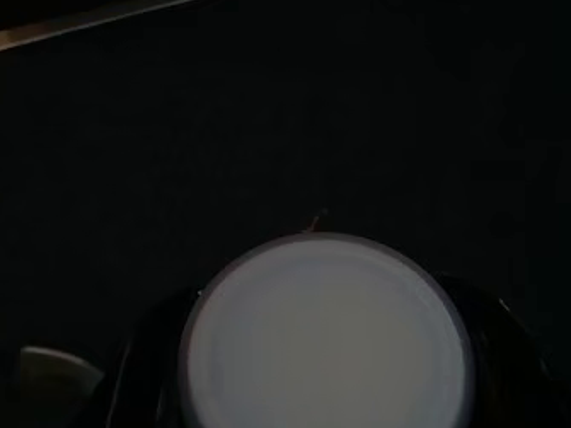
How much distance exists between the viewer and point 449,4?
0.718 metres

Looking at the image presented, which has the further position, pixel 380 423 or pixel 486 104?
pixel 486 104

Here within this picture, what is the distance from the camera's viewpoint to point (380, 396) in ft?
0.251

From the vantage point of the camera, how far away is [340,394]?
3.00 inches

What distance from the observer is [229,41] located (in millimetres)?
684

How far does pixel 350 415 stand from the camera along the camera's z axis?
0.075 meters

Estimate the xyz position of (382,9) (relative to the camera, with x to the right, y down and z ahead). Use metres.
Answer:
(0.099, -0.213, 0.707)

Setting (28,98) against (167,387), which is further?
(28,98)

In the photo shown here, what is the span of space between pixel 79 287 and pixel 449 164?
1.240ft

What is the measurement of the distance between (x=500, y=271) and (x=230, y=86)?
32.1 centimetres

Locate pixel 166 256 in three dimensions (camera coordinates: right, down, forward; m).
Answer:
(-0.114, 0.039, 0.651)

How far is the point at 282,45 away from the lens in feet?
2.263

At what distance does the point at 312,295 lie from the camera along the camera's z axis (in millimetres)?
82

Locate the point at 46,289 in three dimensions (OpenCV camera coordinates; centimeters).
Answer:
(-22.2, 6.9, 63.3)

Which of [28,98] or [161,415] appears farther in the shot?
[28,98]

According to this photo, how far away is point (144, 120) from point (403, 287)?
60.9 cm

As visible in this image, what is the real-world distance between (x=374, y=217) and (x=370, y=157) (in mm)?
59

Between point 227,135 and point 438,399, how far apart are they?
1.995 feet

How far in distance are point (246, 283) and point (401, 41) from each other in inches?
26.05

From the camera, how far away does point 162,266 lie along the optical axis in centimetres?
65.0

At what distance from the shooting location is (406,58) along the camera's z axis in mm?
704
